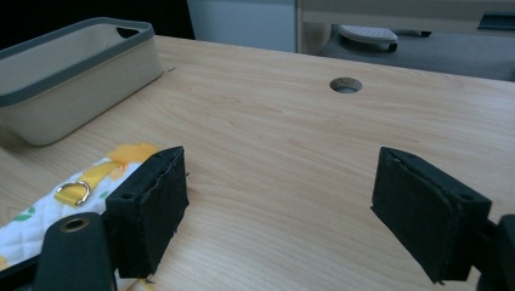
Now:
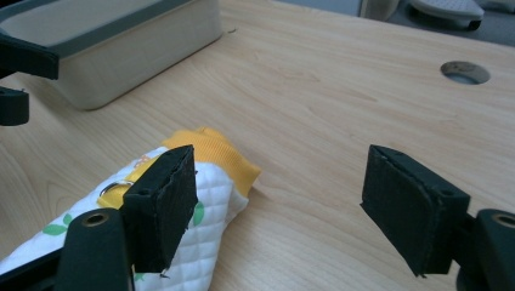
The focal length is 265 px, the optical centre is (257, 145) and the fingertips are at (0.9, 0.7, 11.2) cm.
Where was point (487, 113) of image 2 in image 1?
[358, 112]
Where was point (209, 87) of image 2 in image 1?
[151, 116]
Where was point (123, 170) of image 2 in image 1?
[74, 175]
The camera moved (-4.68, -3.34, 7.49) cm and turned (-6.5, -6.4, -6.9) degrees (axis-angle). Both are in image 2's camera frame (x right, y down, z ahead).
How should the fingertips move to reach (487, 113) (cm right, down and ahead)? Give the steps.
In image 1: (358, 112)
Lens distortion: small
Without the rotation = (358, 112) rotated by (6.5, 6.4, 6.9) degrees = (401, 94)
Shift in x = 401 − 487 = -86 px
Pixels from centre = 401 − 257 = 144 px
Depth = (focal length × move right − pixels from centre × move ahead) / shift = (265 × (-4.68) − 144 × 7.49) / (-86) = (-1240.2 − 1078.56) / (-86) = -2318.76 / (-86) = 27.0 cm
Right of the camera ≈ 23.8 cm
Down from the camera ≈ -3.3 cm
Offset = (right, down, depth) − fingertips = (23.8, -3.3, 27.0) − (0.9, 0.7, 11.2) = (22.9, -4.0, 15.8) cm
Would the fingertips close on that exact spot? no
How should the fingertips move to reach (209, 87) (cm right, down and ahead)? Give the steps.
In image 1: (151, 116)
Lens distortion: small
Without the rotation = (151, 116) rotated by (6.5, 6.4, 6.9) degrees = (188, 76)
Shift in x = 188 − 209 = -21 px
Pixels from centre = 188 − 257 = -69 px
Depth = (focal length × move right − pixels from centre × move ahead) / shift = (265 × (-4.68) − (-69) × 7.49) / (-21) = (-1240.2 − (-516.81)) / (-21) = -723.39 / (-21) = 34.4 cm
Right of the camera = (x − centre x) × depth / focal length = (209 − 257) × 34.4 / 265 = -6.2 cm
Down from the camera = (y − centre y) × depth / focal length = (87 − 145) × 34.4 / 265 = -7.5 cm
Offset = (right, down, depth) − fingertips = (-6.2, -7.5, 34.4) − (0.9, 0.7, 11.2) = (-7.1, -8.2, 23.2) cm
Would the fingertips close on that exact spot? no
